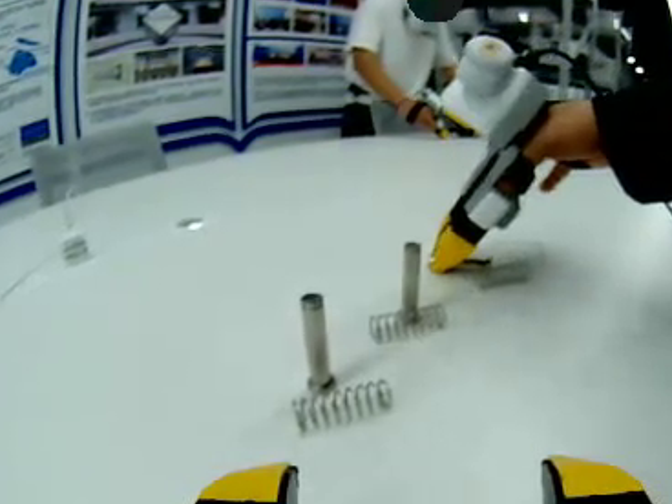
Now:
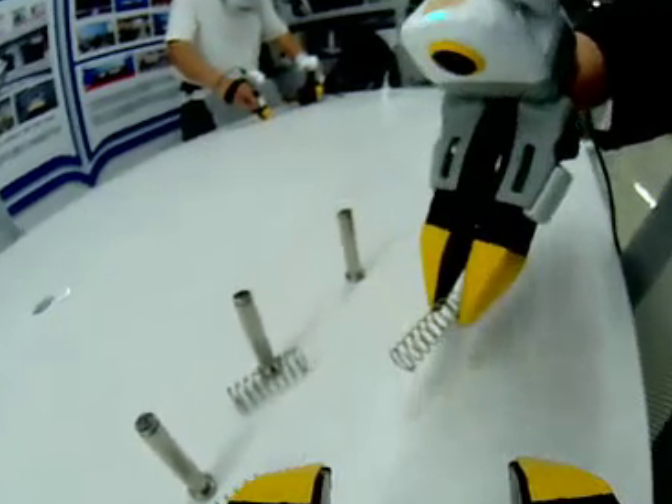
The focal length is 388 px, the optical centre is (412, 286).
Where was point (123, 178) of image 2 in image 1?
[280, 151]
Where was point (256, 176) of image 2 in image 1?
[412, 183]
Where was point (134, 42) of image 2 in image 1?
[307, 35]
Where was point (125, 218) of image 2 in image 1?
[281, 182]
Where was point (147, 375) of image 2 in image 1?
[287, 298]
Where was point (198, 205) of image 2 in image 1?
[355, 191]
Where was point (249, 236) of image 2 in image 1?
[402, 226]
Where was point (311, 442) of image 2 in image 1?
[427, 382]
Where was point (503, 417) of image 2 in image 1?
[591, 409]
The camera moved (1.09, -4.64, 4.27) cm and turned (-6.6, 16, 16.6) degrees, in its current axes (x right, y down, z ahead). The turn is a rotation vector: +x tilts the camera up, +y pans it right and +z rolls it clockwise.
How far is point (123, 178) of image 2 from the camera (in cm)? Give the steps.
Match in image 1: (280, 151)
Lens distortion: too large to triangulate
Estimated depth ≈ 79.6 cm
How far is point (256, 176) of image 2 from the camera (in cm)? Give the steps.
Match in image 1: (412, 183)
Lens distortion: too large to triangulate
Estimated depth ≈ 59.4 cm
